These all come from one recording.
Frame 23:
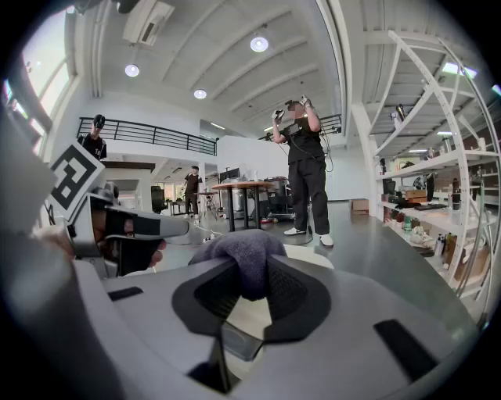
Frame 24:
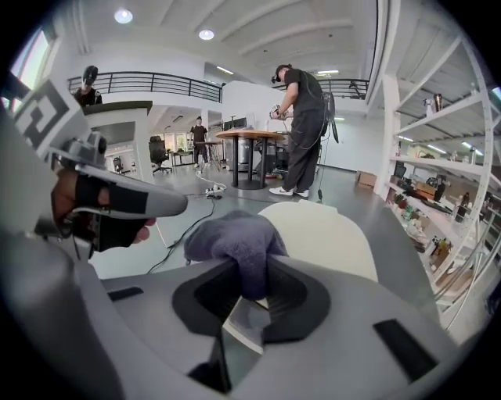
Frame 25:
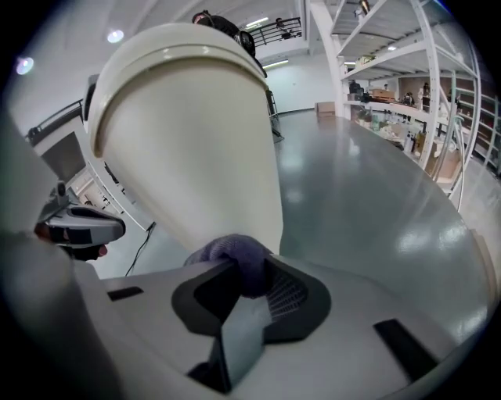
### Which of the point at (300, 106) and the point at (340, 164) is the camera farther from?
point at (300, 106)

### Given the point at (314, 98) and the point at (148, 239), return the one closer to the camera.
point at (148, 239)

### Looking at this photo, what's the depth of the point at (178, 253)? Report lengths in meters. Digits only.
0.40

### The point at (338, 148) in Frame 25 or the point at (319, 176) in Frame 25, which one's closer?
point at (319, 176) in Frame 25

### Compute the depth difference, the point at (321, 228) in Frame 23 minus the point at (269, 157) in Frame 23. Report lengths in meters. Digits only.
-2.85

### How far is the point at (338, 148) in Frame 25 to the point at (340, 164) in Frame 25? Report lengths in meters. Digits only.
0.27

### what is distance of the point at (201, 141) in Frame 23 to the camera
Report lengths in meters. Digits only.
5.44

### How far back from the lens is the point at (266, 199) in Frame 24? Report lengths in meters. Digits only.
1.34

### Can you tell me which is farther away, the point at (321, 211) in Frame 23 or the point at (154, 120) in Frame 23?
point at (154, 120) in Frame 23

